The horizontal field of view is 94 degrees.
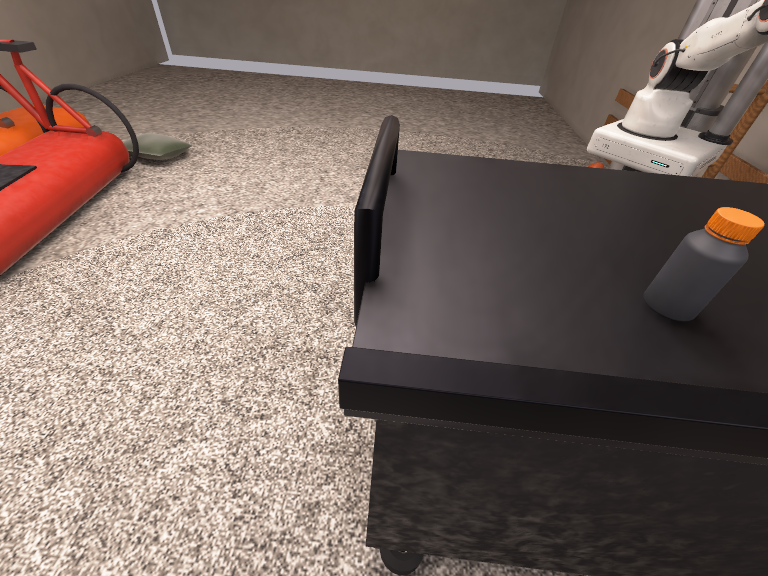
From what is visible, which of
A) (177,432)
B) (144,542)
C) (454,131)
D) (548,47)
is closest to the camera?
(144,542)

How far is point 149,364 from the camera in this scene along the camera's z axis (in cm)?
148.3

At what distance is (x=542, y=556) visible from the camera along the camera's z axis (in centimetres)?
86.6

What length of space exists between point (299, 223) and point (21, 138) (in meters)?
2.103

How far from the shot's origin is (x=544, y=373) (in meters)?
0.338

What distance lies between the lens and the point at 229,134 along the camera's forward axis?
3466mm

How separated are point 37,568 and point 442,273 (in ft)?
4.520

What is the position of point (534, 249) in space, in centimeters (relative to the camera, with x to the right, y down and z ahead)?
(24.5, -6.3, 58.2)

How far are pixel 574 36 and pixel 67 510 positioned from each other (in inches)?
238.15

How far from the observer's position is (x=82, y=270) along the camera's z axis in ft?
6.201

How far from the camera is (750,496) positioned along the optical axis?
556 mm

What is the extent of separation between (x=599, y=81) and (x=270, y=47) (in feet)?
16.260

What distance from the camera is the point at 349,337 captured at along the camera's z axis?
1652 millimetres

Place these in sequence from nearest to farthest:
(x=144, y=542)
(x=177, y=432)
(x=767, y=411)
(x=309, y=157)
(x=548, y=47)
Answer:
1. (x=767, y=411)
2. (x=144, y=542)
3. (x=177, y=432)
4. (x=309, y=157)
5. (x=548, y=47)

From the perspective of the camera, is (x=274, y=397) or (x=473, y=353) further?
(x=274, y=397)

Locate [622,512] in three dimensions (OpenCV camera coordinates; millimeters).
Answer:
(429, 404, 644)

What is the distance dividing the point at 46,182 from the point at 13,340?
1.024m

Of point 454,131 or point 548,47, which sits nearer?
point 454,131

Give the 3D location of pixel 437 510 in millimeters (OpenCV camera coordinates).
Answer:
(109, 451, 726)

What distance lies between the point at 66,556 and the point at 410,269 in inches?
51.25

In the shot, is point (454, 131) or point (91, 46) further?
point (91, 46)

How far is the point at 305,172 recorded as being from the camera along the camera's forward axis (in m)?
2.931

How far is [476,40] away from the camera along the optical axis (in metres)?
5.536
